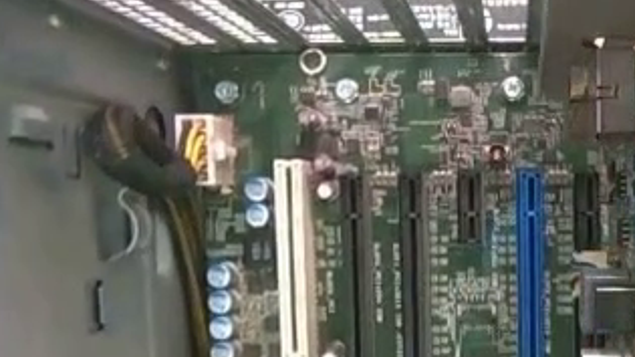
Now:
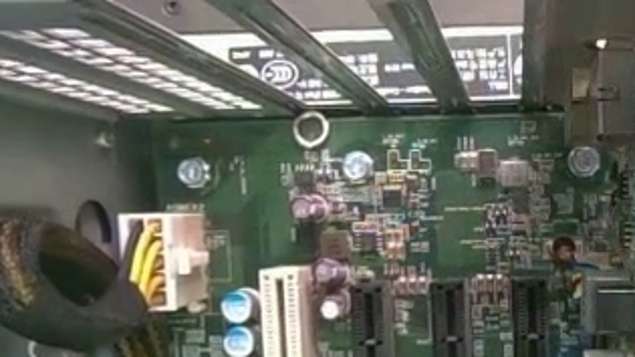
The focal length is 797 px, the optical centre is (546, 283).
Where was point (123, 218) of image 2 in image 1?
[178, 118]
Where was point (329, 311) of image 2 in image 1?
[324, 192]
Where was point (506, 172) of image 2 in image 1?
[455, 96]
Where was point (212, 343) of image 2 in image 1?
[237, 219]
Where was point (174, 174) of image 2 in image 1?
[211, 92]
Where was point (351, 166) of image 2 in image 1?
[342, 89]
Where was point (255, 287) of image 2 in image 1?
[269, 175]
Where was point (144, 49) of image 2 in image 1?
out of view
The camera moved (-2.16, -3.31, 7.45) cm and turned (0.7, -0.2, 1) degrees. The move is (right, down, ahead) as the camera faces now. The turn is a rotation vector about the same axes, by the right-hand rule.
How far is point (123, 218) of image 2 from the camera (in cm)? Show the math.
In image 1: (178, 118)
Lens distortion: small
Corrected for the turn = (178, 118) rotated by (-0.7, 0.2, -1) degrees = (180, 135)
Disparity in y = 135 - 218 = -83 px
Pixels from centre = 135 - 283 = -148 px
Depth = (focal length * move down - pixels from centre * move ahead) / disparity = (797 * (-3.31) - (-148) * 7.45) / (-83) = (-2638.07 - (-1102.6)) / (-83) = -1535.47 / (-83) = 18.5 cm
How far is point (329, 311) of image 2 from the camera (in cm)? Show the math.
In image 1: (324, 192)
Lens distortion: small
Corrected for the turn = (324, 192) rotated by (-0.7, 0.2, -1) degrees = (326, 206)
Disparity in y = 206 - 311 = -105 px
Pixels from centre = 206 - 283 = -77 px
Depth = (focal length * move down - pixels from centre * move ahead) / disparity = (797 * (-3.31) - (-77) * 7.45) / (-105) = (-2638.07 - (-573.65)) / (-105) = -2064.42 / (-105) = 19.7 cm
